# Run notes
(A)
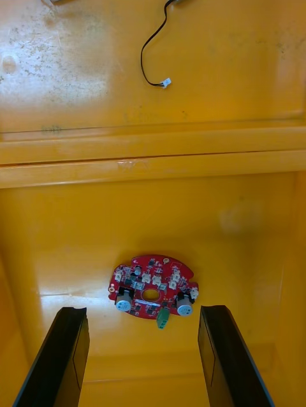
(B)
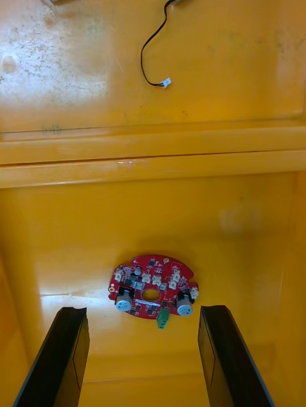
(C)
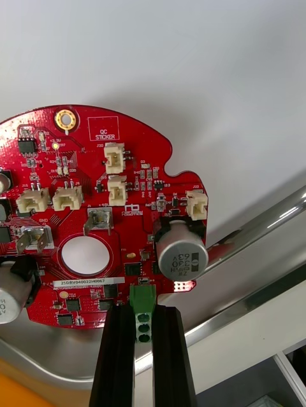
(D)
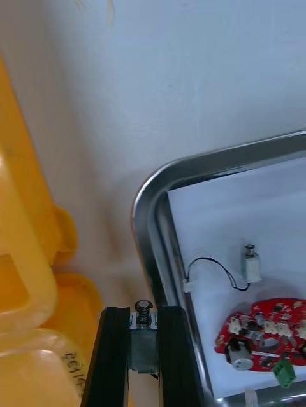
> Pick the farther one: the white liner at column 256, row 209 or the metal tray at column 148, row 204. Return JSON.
{"estimate": "white liner"}
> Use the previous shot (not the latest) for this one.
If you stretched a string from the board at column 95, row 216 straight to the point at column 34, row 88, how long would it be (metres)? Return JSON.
{"estimate_m": 0.062}
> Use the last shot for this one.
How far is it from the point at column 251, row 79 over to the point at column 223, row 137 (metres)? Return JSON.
{"estimate_m": 0.040}
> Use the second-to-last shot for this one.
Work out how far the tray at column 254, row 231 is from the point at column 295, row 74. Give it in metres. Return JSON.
{"estimate_m": 0.080}
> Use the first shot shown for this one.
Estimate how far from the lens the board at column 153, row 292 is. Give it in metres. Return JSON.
{"estimate_m": 0.269}
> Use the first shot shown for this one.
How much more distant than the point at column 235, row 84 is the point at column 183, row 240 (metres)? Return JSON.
{"estimate_m": 0.041}
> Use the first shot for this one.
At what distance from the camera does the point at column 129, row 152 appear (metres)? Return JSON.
{"estimate_m": 0.168}
